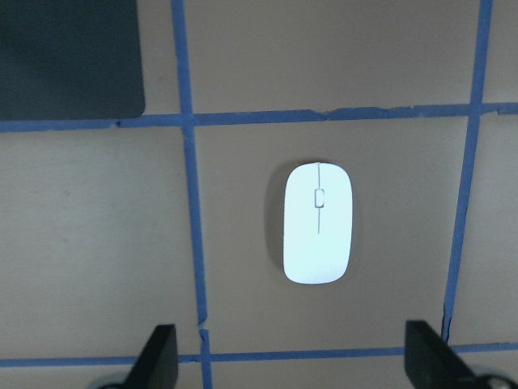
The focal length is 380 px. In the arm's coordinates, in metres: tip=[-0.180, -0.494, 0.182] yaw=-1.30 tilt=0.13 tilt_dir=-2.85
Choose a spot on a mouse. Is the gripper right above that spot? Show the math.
Mouse: pixel (319, 190)
Where the gripper would land: (273, 210)
Error right in the image ≈ 0.039 m
Error up in the image ≈ 0.020 m
Image right, in the arm's axes = (cos(yaw), sin(yaw)) = (cos(-1.30), sin(-1.30)) = (0.267, -0.964)
Image up, in the arm's axes = (-sin(yaw), cos(yaw)) = (0.964, 0.267)
Move = error right × image right + error up × image up = 0.039 × (0.267, -0.964) + 0.020 × (0.964, 0.267) = (0.030, -0.032) m
Goal = tip + move = (-0.180, -0.494) + (0.030, -0.032) = (-0.150, -0.526) m
Distance to move = √(0.030² + (-0.032)²) = 0.044 m
Lined up (within 0.02 m)? 0.044 ≥ 0.02, so no
